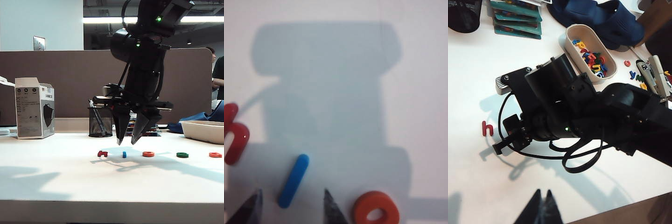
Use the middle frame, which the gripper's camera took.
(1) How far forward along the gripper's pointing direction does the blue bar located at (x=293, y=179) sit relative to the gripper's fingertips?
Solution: 2.1 cm
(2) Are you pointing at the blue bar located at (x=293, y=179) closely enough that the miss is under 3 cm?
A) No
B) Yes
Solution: B)
